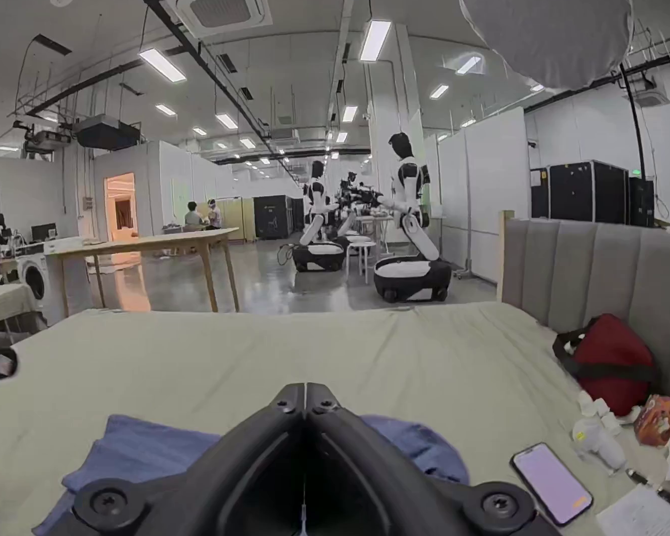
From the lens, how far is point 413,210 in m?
2.371

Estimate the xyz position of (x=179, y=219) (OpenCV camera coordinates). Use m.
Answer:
(-4.172, -1.308, 6.858)

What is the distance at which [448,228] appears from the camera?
3.763m

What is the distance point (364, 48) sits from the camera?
3562mm

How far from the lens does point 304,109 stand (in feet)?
27.455

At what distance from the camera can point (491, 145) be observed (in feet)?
8.282

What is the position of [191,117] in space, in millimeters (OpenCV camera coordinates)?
(-4317, -4677, 7228)

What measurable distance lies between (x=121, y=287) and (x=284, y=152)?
6391 mm

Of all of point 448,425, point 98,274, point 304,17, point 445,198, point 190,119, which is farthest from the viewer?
point 190,119

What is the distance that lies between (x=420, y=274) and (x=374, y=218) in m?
1.600

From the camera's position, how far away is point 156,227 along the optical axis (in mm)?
6239

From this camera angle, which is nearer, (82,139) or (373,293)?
(373,293)

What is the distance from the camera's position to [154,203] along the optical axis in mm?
6117

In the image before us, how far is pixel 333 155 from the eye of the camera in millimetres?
8102

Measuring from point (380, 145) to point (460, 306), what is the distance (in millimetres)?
5372

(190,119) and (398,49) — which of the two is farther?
(190,119)

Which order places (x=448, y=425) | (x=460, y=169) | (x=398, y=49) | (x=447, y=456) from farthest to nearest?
(x=398, y=49) → (x=460, y=169) → (x=448, y=425) → (x=447, y=456)

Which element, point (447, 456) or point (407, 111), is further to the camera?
point (407, 111)

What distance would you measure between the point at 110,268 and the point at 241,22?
5526 mm

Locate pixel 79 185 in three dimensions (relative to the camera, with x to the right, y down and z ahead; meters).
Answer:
(-6.721, -2.227, 5.267)

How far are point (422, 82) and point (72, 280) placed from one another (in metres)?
8.722

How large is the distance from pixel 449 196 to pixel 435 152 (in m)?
0.775

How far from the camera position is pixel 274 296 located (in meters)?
2.950
